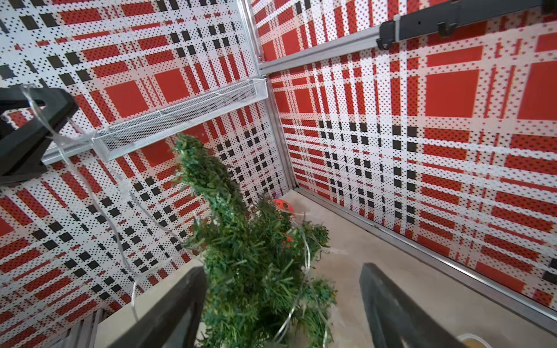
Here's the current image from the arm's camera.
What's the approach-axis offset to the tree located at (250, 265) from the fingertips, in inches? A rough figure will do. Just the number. 3
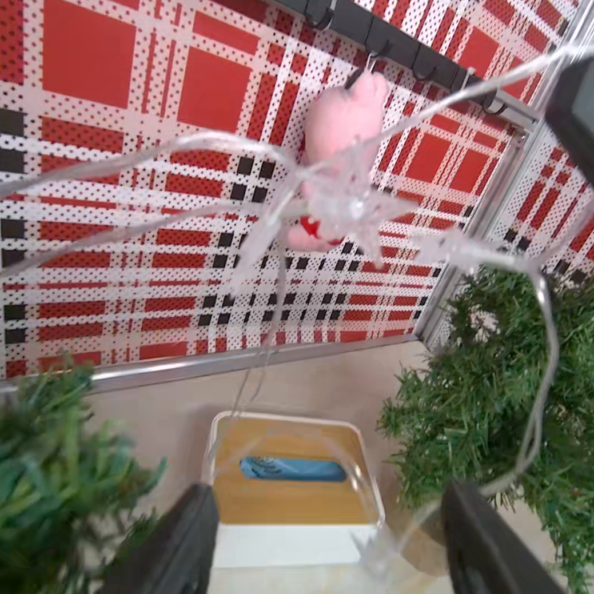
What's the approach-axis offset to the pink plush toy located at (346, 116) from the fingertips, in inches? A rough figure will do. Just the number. 15
